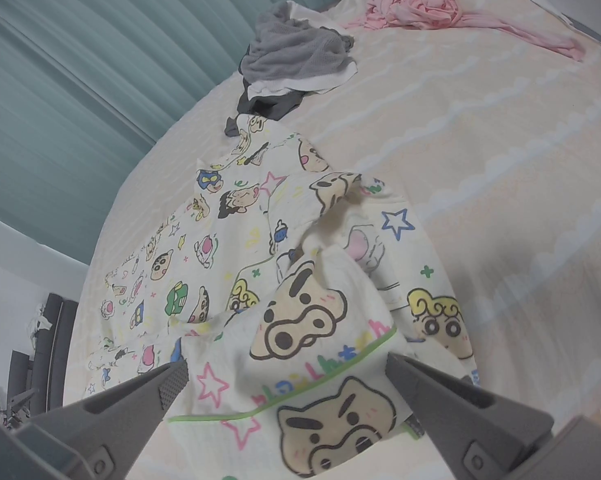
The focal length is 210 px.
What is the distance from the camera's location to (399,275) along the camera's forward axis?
0.130 meters

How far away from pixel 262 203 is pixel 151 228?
0.337 m

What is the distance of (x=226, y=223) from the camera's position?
0.753 feet

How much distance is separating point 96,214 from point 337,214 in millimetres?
2256

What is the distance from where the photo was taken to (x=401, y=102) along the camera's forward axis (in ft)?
0.696

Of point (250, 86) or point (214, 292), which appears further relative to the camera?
point (250, 86)

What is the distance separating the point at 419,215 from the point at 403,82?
0.687ft

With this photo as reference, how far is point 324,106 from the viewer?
0.281 m

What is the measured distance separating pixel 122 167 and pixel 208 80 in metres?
0.904

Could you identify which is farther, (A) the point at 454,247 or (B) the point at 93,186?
(B) the point at 93,186

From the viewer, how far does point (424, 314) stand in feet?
0.368

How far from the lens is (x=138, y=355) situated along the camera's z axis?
7.06 inches

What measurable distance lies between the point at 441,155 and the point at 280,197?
0.476ft

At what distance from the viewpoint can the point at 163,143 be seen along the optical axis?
87.3cm

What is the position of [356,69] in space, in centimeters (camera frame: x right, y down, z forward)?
(9.8, -28.7, 30.0)

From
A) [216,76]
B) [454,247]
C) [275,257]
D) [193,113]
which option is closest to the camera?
[454,247]

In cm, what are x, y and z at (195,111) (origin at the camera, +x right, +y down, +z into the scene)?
(-47.4, -61.0, 83.6)

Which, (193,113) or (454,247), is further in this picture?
(193,113)

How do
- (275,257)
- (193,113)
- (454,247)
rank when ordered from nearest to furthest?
(454,247), (275,257), (193,113)

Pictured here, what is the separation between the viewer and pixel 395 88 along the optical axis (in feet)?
0.753

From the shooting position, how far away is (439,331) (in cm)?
10.4

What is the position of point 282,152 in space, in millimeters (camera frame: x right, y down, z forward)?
(-18, -89, 207)

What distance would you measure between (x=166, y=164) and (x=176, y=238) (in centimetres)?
45.5
